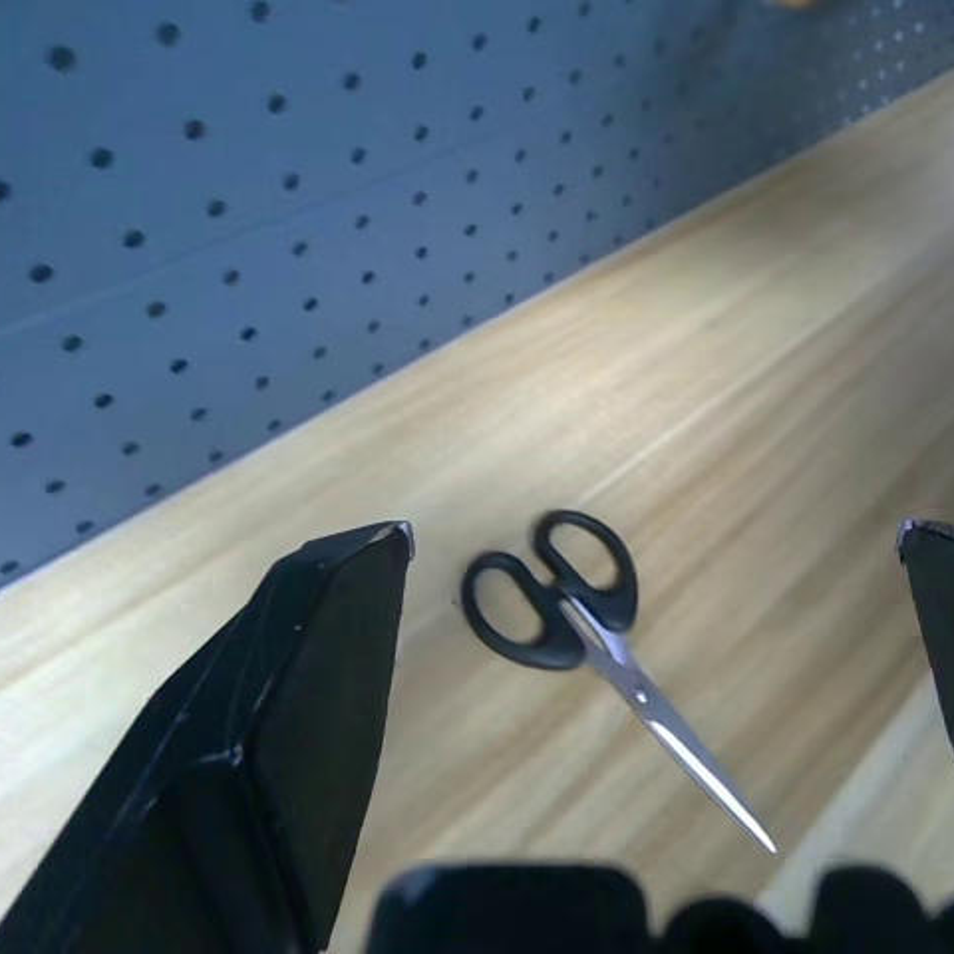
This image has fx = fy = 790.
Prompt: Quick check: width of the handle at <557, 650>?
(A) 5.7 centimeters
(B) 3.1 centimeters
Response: B

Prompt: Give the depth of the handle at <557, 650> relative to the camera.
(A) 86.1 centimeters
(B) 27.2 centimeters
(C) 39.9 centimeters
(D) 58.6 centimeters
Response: B

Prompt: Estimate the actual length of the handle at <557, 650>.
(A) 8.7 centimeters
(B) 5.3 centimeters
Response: B

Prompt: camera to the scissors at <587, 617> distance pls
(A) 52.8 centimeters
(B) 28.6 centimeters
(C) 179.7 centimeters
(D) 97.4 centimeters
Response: B

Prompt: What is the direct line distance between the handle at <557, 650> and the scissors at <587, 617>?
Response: 1.9 centimeters

